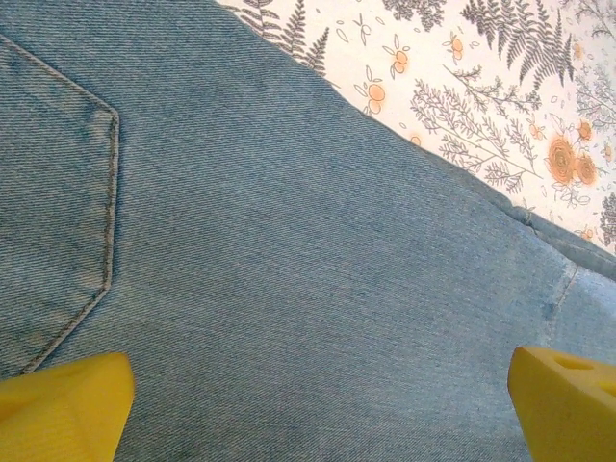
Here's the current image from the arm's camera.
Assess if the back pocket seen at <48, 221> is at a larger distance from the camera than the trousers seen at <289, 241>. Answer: no
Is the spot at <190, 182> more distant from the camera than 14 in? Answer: no
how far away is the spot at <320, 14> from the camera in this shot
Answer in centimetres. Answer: 22.7 cm
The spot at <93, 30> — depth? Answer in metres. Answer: 0.150 m
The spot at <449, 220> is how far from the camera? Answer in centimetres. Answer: 23.6 cm
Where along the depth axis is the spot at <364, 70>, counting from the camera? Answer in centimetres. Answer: 24.0 cm
